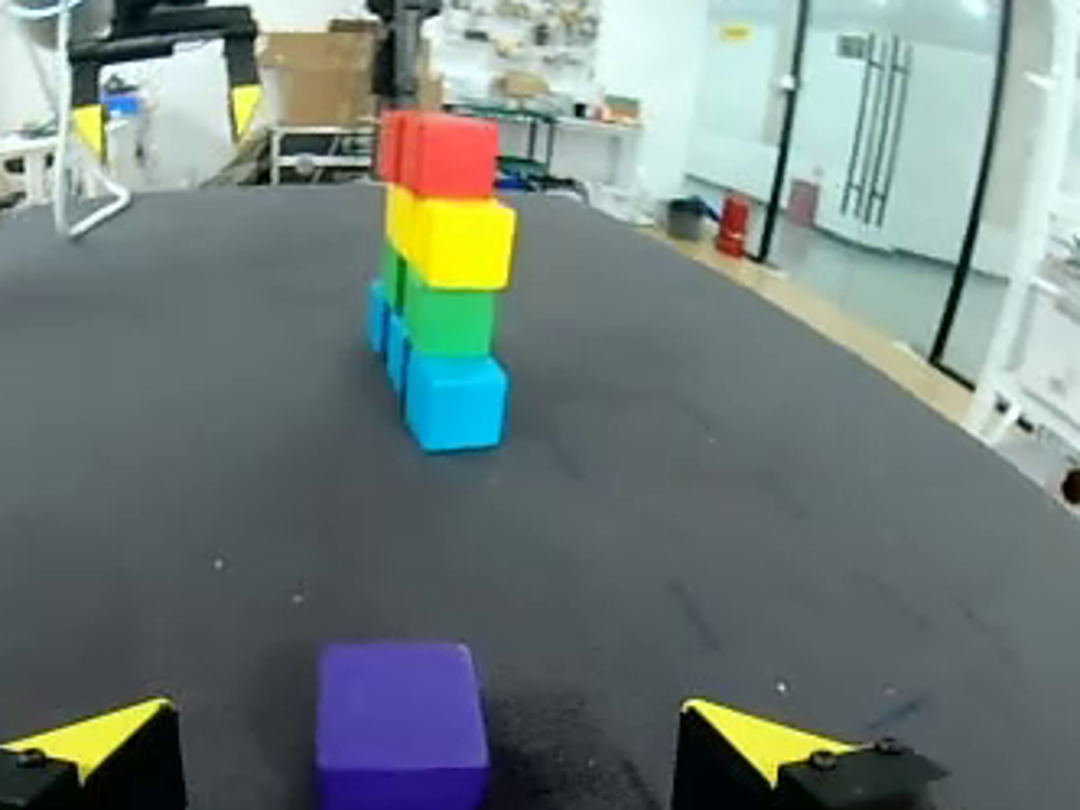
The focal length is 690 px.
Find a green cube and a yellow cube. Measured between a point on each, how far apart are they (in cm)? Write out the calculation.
Green cube: pixel (450, 323), depth ≈ 25.3 cm
Yellow cube: pixel (466, 235), depth ≈ 23.2 cm
Difference across the image ≈ 2.8 cm
Depth difference = 25.3 − 23.2 = 2.1 cm
Distance = √(difference across the image² + depth difference²) = √(2.8² + 2.1²) = 3.5 cm
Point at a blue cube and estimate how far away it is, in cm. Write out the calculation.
Location: (457, 395)
Edge pixels: (457, 359), (457, 450)
Size in the image = 450 − 359 = 91 px
True size ≈ 3.4 cm
Distance from the camera = focal length × true size / size in the image = 690 × 3.4 / 91 = 25.8 cm
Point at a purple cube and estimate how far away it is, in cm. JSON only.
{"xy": [401, 707], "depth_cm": 11.9}
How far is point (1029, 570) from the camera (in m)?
0.224
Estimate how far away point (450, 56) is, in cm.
405.3
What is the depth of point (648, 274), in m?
0.527
